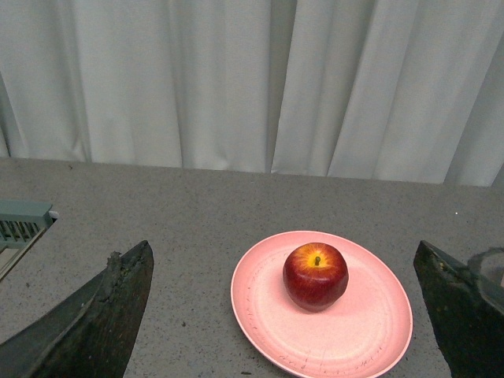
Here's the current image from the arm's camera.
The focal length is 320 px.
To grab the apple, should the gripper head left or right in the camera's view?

right

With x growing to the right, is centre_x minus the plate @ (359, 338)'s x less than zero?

yes

